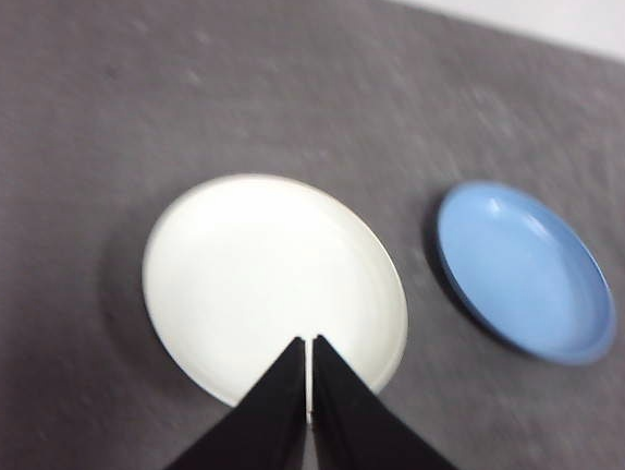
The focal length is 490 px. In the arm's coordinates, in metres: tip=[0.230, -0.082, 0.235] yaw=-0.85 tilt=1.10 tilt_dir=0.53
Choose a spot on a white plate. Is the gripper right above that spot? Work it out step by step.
White plate: pixel (259, 261)
Spot straight below the gripper: below the picture
Error right in the picture: about 0.032 m
Error up in the picture: about 0.183 m
Picture right, in the arm's axes = (cos(yaw), sin(yaw)) = (cos(-0.85), sin(-0.85)) = (0.660, -0.751)
Picture up, in the arm's axes = (-sin(yaw), cos(yaw)) = (0.751, 0.660)
Move = error right * picture right + error up * picture up = 0.032 * (0.660, -0.751) + 0.183 * (0.751, 0.660) = (0.159, 0.097) m
Target = tip + move = (0.230, -0.082) + (0.159, 0.097) = (0.389, 0.015) m
Distance to move = sqrt(0.159^2 + 0.097^2) = 0.186 m
Lined up (within 0.02 m)? 0.186 >= 0.02, so no
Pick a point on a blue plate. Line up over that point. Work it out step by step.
Blue plate: pixel (521, 268)
Spot straight below the gripper: below the picture
Error right in the picture: about 0.305 m
Error up in the picture: about 0.243 m
Picture right, in the arm's axes = (cos(yaw), sin(yaw)) = (cos(-0.85), sin(-0.85)) = (0.660, -0.751)
Picture up, in the arm's axes = (-sin(yaw), cos(yaw)) = (0.751, 0.660)
Move = error right * picture right + error up * picture up = 0.305 * (0.660, -0.751) + 0.243 * (0.751, 0.660) = (0.384, -0.069) m
Target = tip + move = (0.230, -0.082) + (0.384, -0.069) = (0.614, -0.151) m
Distance to move = sqrt(0.384^2 + (-0.069)^2) = 0.390 m
Already lined up (within 0.02 m)? 0.390 >= 0.02, so no
